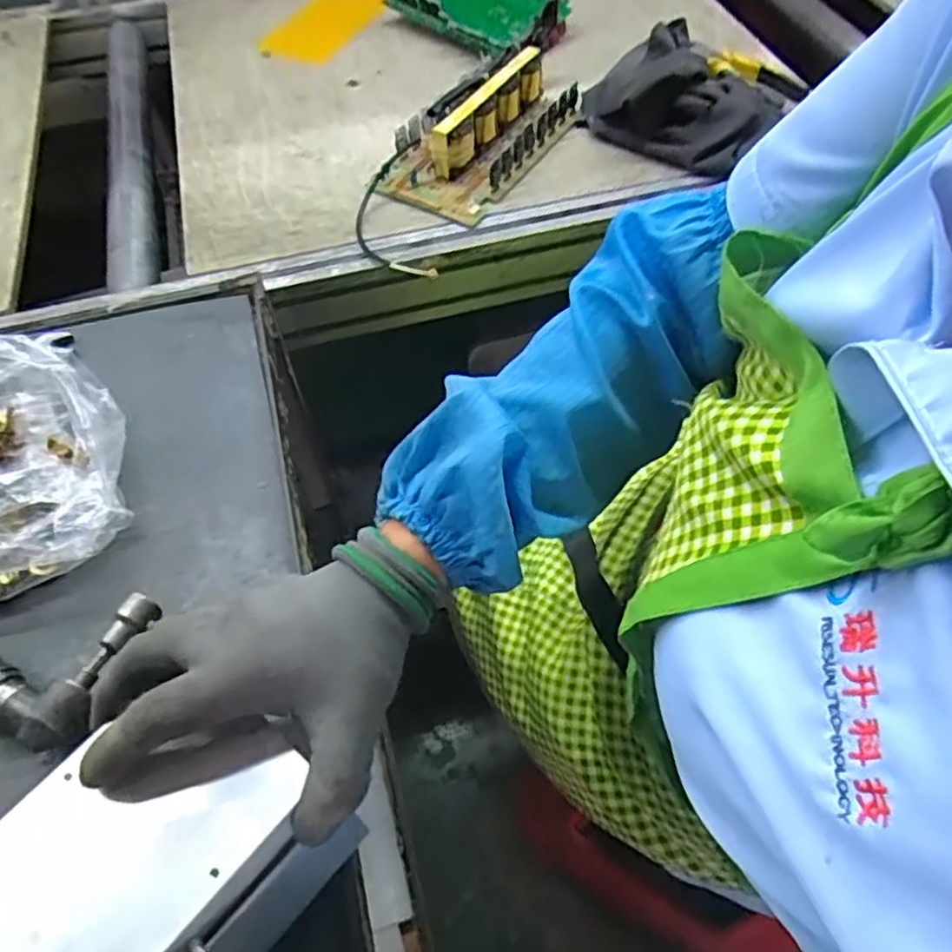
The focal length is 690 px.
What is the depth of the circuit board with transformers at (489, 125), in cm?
70.8
